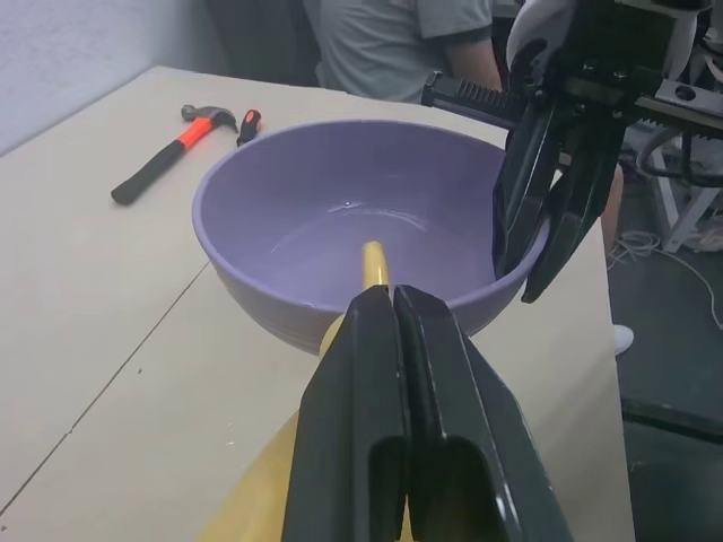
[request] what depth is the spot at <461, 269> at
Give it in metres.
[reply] 0.198 m
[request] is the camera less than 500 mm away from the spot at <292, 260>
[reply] yes
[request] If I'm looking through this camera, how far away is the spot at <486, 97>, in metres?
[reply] 0.207 m
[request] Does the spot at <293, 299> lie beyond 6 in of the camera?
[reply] no
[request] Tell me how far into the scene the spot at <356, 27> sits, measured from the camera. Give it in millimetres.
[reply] 857 mm
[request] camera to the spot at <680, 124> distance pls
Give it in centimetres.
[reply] 15.6 cm
